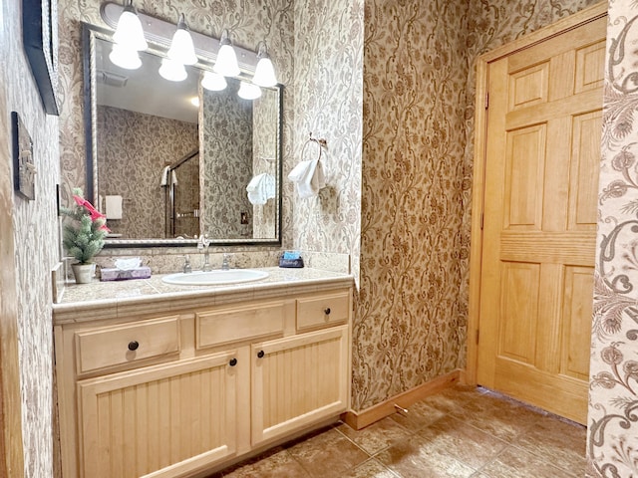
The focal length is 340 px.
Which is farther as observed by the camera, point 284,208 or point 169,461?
point 284,208

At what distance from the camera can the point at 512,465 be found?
5.11ft

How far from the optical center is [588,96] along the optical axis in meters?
1.76

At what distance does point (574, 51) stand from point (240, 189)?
1987 millimetres

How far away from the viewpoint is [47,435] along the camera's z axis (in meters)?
0.81

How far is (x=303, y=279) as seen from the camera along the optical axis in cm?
169

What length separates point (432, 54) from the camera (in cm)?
209

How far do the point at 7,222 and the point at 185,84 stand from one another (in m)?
1.79

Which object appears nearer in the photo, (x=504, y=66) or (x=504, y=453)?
(x=504, y=453)

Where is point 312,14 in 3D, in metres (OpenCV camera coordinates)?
(-0.04, -1.38, 2.08)

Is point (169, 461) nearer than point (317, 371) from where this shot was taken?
Yes

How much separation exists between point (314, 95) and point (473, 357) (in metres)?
2.00

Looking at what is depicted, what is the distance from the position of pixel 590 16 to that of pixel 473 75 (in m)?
0.65

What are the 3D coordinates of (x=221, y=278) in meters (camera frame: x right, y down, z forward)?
(-0.52, 0.21, 1.81)

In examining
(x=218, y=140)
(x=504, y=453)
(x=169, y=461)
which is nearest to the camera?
(x=169, y=461)

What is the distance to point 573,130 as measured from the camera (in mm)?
1825

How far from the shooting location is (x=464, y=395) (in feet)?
7.18

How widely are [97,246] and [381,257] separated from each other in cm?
139

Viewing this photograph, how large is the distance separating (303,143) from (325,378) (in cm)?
141

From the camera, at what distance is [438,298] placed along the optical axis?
7.32 feet

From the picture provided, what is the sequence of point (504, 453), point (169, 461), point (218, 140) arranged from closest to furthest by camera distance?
point (169, 461) → point (504, 453) → point (218, 140)

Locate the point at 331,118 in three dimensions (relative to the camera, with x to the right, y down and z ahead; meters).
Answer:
(0.07, -0.70, 1.96)

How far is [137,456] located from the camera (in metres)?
1.24
